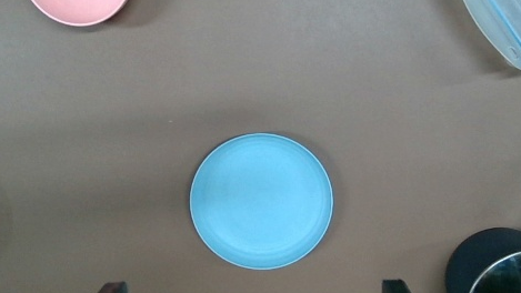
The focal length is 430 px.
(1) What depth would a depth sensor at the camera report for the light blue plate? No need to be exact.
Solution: 62 centimeters
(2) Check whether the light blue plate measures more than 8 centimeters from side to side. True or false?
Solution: True
